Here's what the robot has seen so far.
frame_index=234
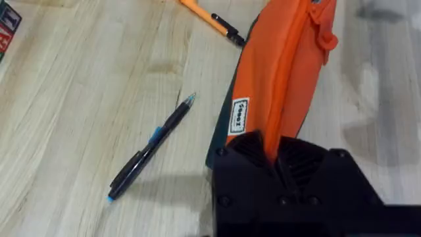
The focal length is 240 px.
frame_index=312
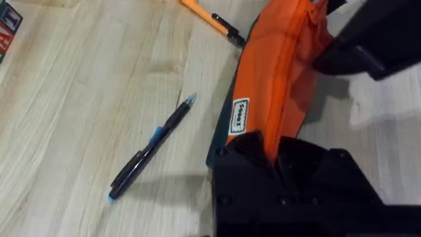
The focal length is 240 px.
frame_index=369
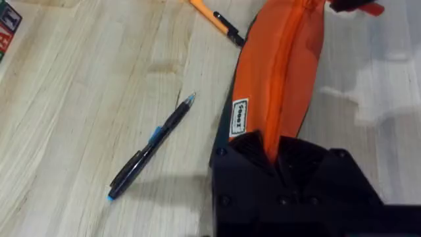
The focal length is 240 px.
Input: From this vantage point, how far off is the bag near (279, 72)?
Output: 18.7 cm
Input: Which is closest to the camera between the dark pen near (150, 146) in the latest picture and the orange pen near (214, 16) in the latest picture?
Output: the dark pen
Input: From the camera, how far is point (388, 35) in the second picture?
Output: 14.8 cm
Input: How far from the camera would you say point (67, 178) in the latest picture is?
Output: 25.9 cm
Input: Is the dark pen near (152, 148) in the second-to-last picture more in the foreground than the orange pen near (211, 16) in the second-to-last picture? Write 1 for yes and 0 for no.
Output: 1
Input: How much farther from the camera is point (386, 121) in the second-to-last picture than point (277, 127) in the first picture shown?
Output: 8.7 cm
